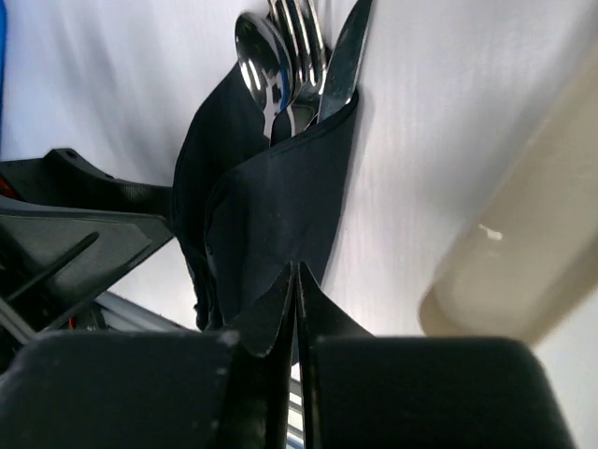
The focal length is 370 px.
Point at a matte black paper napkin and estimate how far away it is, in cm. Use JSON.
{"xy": [256, 208], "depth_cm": 21.5}
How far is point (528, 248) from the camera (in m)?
0.152
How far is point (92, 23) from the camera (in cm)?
25.9
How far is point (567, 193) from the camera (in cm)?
13.7
